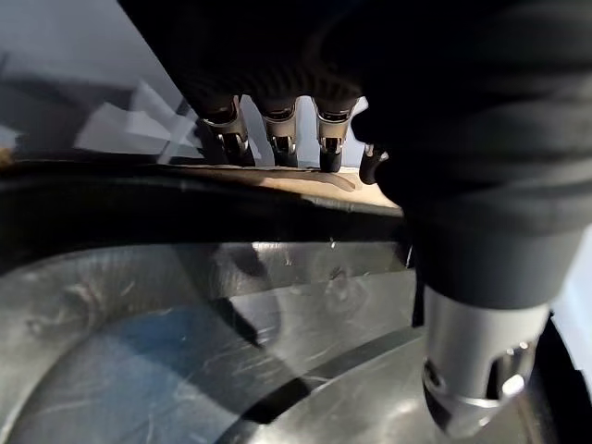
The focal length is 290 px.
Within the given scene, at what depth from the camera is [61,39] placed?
130 mm

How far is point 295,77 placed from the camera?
2.87 inches

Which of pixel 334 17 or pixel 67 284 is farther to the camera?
pixel 67 284

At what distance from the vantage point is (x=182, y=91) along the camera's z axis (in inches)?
3.59

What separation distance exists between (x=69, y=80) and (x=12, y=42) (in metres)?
0.02

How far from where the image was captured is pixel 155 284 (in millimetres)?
146

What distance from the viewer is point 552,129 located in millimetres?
45

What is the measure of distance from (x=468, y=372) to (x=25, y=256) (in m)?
0.17

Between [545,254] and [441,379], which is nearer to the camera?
[545,254]

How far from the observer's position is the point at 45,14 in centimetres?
12.5

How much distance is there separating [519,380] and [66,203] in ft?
0.55

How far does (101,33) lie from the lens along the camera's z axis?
136 millimetres

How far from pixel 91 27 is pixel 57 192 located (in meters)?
0.08

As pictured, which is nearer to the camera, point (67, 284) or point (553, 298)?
point (553, 298)

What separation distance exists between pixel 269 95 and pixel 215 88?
1.7 centimetres

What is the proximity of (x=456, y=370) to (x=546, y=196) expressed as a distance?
4.7cm

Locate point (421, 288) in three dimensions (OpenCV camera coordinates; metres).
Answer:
(0.034, 0.014, 0.084)

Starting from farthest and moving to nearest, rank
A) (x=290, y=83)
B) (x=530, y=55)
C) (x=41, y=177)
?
1. (x=41, y=177)
2. (x=290, y=83)
3. (x=530, y=55)

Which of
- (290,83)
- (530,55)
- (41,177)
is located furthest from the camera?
(41,177)

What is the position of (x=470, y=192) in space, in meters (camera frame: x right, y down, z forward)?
(0.031, -0.008, 0.054)

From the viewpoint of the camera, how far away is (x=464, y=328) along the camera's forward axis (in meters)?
0.07

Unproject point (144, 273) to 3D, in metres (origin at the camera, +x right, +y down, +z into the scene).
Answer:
(-0.078, 0.017, 0.144)

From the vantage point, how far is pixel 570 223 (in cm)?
5.1
